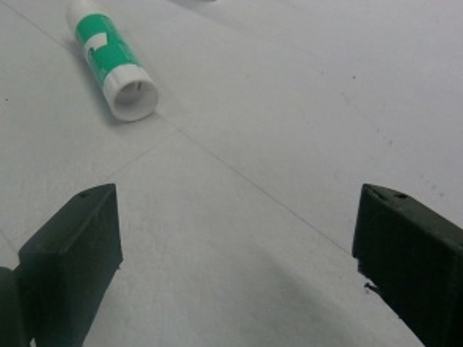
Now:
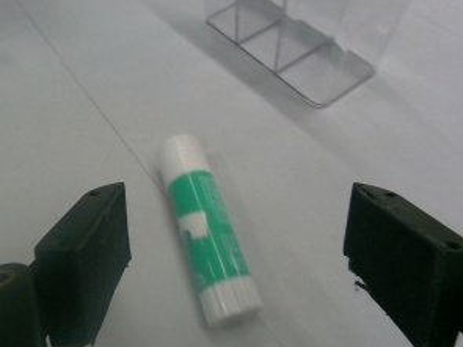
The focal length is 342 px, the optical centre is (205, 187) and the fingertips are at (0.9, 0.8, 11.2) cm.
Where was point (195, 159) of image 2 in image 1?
[96, 6]
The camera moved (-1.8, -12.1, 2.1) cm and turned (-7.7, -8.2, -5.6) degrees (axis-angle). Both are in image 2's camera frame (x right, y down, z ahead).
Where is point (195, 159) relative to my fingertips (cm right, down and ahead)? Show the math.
In image 1: (96, 6)
Lens distortion: small
With the camera's turn undone = (96, 6) rotated by (7.7, 8.2, 5.6) degrees = (162, -59)
Disparity in y = -59 − 159 = -218 px
Pixels from centre = -59 − 187 = -246 px
Depth = (focal length × move down − pixels from centre × move ahead) ÷ disparity = (342 × (-12.1) − (-246) × 2.1) ÷ (-218) = (-4138.2 − (-516.6)) ÷ (-218) = -3621.6 ÷ (-218) = 16.6 cm
Right of the camera = (x − centre x) × depth ÷ focal length = (195 − 205) × 16.6 ÷ 342 = -0.5 cm
Down from the camera = (y − centre y) × depth ÷ focal length = (159 − 187) × 16.6 ÷ 342 = -1.4 cm
Offset = (right, down, depth) − fingertips = (-0.5, -1.4, 16.6) − (0.9, 0.8, 11.2) = (-1.4, -2.2, 5.4) cm
If I closed now, would that point be between the fingertips? no
